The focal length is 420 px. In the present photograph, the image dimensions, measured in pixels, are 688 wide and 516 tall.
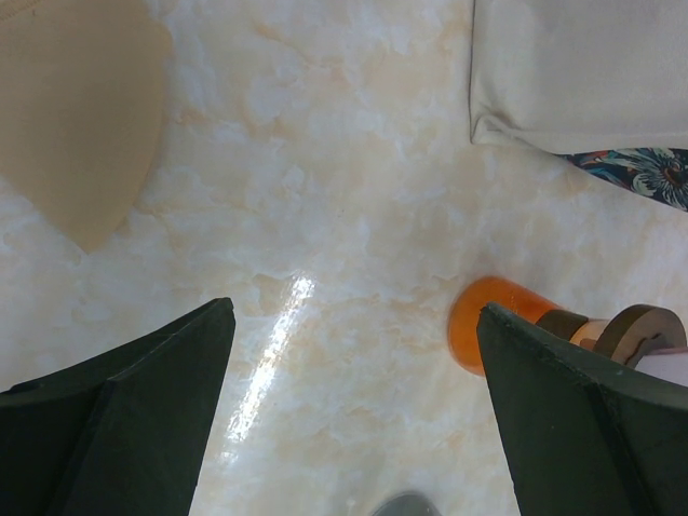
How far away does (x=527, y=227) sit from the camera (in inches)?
15.63

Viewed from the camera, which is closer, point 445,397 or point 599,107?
point 599,107

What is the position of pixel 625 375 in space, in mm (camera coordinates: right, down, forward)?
(57, 24, 83)

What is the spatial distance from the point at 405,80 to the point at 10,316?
0.960 ft

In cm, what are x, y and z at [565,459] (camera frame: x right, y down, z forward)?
(4.6, 4.2, 8.6)

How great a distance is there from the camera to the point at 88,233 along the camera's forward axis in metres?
0.235

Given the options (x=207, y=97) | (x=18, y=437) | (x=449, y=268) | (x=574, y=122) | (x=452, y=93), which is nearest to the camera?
(x=18, y=437)

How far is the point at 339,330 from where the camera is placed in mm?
320

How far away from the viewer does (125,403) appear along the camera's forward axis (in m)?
0.082

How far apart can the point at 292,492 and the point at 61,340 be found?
19.7 cm

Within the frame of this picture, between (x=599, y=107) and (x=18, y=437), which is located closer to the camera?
(x=18, y=437)

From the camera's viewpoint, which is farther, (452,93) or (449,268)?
(449,268)

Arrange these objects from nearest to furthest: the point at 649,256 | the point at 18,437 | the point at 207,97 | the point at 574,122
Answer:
1. the point at 18,437
2. the point at 207,97
3. the point at 574,122
4. the point at 649,256

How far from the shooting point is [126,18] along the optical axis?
0.228m

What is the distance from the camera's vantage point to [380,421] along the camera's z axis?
350 mm

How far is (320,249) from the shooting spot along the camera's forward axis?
11.94 inches

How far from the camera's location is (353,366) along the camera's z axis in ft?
1.083

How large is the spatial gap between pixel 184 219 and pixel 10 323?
10.5 cm

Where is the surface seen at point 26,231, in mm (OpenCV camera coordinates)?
(-169, -14, 224)

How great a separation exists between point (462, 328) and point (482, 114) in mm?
177

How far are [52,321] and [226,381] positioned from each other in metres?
0.108

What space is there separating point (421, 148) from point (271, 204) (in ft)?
0.424

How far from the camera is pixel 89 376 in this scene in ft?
0.269
